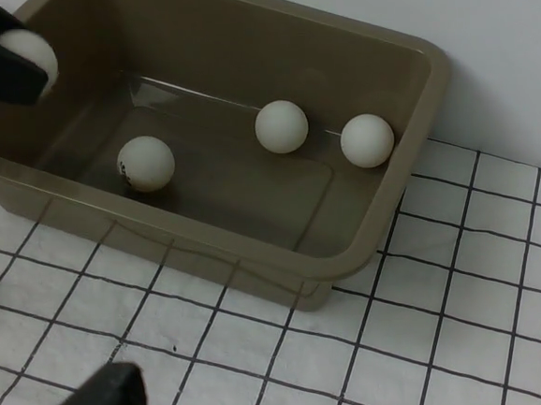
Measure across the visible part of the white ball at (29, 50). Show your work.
Real span ≈ 3.8 cm
Edge pixels: (12, 29), (54, 82)
Apparent span = sqrt((54 - 12)^2 + (82 - 29)^2) = 68 px
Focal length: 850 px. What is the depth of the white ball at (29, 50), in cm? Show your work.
Depth = focal length * real span / apparent span = 850 * 3.8 / 68 = 47.5 cm
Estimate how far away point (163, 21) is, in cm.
66.2
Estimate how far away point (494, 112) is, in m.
0.64
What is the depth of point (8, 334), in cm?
54.2
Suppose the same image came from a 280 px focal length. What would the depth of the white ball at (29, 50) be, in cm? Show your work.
Depth = focal length * real span / apparent span = 280 * 3.8 / 68 = 15.6 cm
